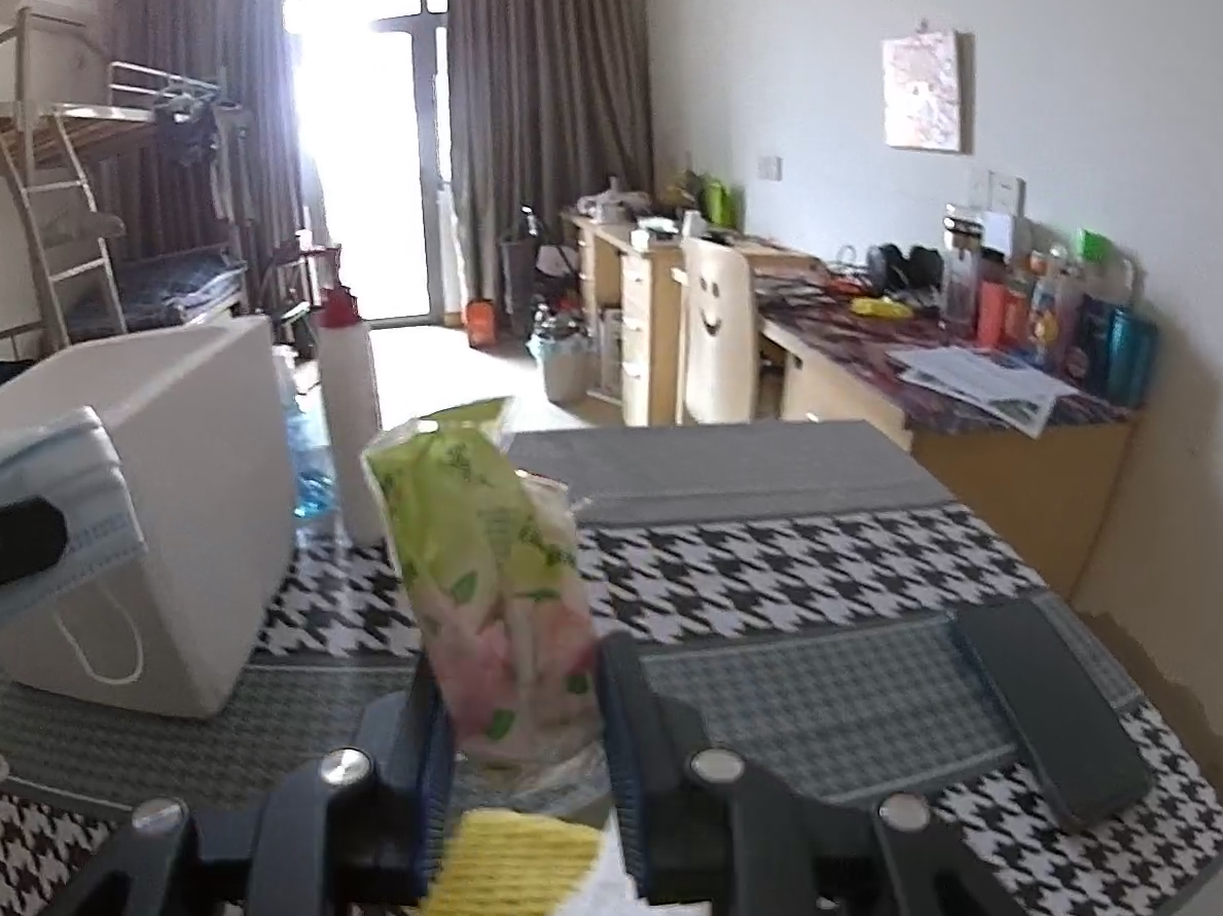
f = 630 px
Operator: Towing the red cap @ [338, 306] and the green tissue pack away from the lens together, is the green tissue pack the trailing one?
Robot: Yes.
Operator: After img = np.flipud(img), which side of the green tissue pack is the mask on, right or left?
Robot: Left.
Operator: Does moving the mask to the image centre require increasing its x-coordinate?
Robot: Yes.
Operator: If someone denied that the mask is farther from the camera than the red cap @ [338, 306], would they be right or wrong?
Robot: Right.
